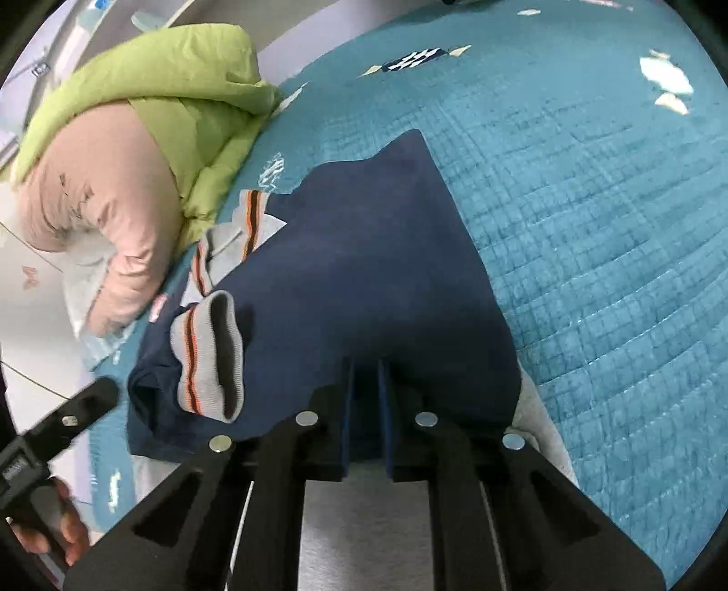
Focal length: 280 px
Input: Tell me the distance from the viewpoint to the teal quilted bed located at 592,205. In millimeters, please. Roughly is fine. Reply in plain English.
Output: Approximately 103 mm.
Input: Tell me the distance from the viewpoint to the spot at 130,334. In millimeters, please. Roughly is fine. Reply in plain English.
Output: Approximately 460 mm.
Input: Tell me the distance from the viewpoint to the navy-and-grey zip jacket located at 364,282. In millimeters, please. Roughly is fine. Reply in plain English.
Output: Approximately 156 mm.
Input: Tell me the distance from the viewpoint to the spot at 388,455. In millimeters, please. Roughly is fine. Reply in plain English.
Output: Approximately 67 mm.
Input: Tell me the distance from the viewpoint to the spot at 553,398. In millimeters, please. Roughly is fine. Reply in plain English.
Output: Approximately 87 mm.
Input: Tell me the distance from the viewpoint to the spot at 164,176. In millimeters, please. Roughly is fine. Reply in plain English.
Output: Approximately 308 mm.
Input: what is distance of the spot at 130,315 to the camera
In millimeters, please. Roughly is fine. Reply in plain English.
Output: Looks like 427 mm.
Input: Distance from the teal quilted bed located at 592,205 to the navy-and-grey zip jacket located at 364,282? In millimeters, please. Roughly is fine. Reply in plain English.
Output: approx 135 mm
